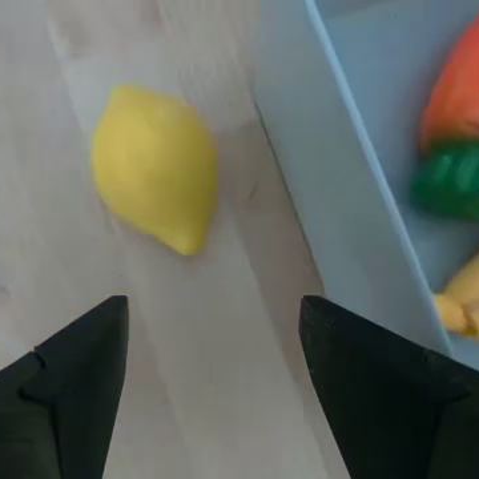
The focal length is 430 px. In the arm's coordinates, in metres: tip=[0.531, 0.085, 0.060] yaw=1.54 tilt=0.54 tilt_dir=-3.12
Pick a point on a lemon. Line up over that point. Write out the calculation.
Lemon: at (156, 169)
Going straight down, the gripper lands at: (210, 322)
Offset right in the image ≈ -0.017 m
Offset up in the image ≈ 0.047 m
Image right, in the arm's axes = (cos(yaw), sin(yaw)) = (cos(1.54), sin(1.54)) = (0.031, 1.000)
Image up, in the arm's axes = (-sin(yaw), cos(yaw)) = (-1.000, 0.031)
Move = offset right · image right + offset up · image up = -0.017 · (0.031, 1.000) + 0.047 · (-1.000, 0.031) = (-0.048, -0.016) m
Target = tip + move = (0.531, 0.085) + (-0.048, -0.016) = (0.483, 0.069) m
Distance to move = √((-0.048)² + (-0.016)²) = 0.051 m
Lined up before moving (within 0.02 m)? 0.051 ≥ 0.02, so no
